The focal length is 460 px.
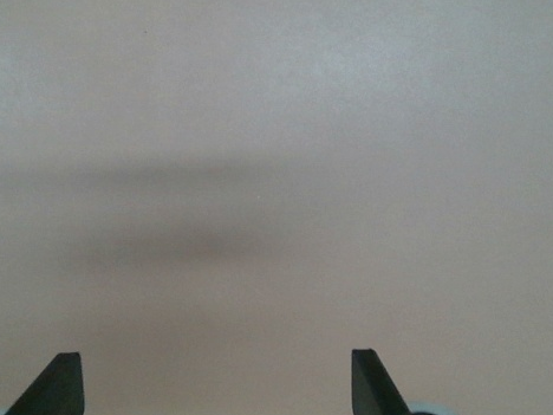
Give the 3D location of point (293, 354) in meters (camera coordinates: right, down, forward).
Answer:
(0.022, 0.198, 0.631)

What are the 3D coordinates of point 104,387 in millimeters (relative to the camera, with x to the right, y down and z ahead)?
(-246, 256, 646)

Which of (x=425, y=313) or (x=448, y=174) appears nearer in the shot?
(x=448, y=174)

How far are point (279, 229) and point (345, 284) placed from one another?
0.370 feet

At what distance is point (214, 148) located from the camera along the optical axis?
1.863 feet

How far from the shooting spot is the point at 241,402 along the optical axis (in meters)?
0.649

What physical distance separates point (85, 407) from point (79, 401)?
0.590 metres

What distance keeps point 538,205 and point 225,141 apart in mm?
396

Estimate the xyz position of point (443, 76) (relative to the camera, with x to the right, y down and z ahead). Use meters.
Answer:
(0.198, -0.156, 0.547)

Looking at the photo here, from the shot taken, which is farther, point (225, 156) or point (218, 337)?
point (218, 337)

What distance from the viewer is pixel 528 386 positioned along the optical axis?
638mm

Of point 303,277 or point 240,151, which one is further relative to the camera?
point 303,277

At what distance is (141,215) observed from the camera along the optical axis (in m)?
0.588

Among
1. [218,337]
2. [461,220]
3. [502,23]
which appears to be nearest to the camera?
[502,23]

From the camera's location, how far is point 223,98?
1.818 feet

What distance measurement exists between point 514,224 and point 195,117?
419mm

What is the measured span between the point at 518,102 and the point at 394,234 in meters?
0.215

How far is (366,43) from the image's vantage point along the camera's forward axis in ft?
1.768

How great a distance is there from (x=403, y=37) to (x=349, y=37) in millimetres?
63

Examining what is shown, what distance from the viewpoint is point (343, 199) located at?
0.582 meters

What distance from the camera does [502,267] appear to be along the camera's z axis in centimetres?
60.1

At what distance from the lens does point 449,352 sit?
628 mm

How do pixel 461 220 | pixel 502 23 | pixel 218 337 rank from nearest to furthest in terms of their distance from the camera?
pixel 502 23 < pixel 461 220 < pixel 218 337
